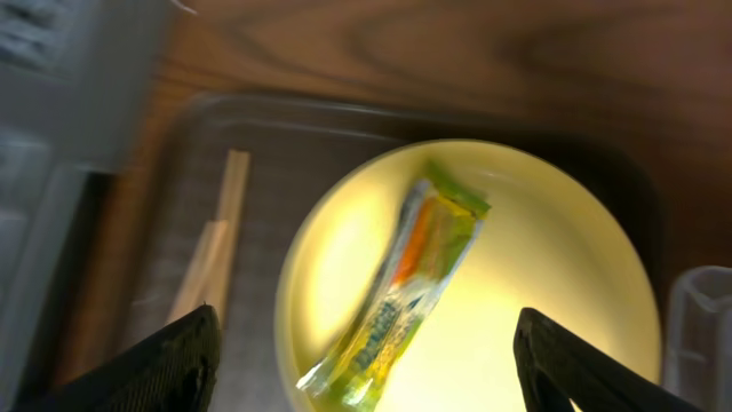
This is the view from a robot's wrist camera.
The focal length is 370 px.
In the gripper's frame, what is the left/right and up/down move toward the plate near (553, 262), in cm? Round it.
10 cm to the right / 4 cm down.
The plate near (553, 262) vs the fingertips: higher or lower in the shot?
Higher.
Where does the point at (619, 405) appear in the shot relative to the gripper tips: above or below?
Below.
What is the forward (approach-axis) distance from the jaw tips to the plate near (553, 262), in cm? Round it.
Approximately 10 cm.
